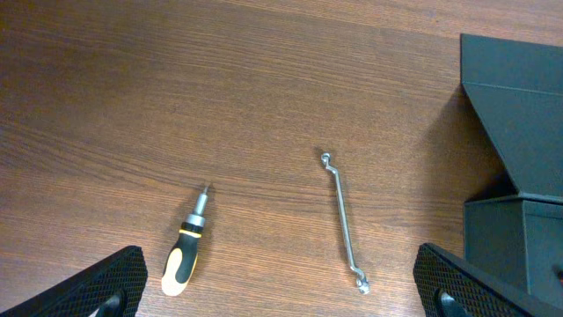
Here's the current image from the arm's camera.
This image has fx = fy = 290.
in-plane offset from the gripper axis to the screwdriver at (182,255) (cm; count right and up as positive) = (-10, -15)
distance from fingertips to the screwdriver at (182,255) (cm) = 24
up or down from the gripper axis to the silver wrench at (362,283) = down
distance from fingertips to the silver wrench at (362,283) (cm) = 26
